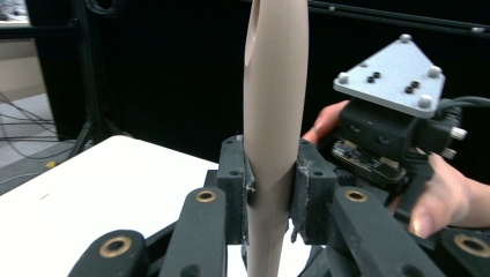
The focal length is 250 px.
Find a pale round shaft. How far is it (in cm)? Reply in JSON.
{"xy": [276, 49], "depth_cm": 7.4}
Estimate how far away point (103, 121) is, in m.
1.445
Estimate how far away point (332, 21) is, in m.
0.969
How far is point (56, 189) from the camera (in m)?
0.461
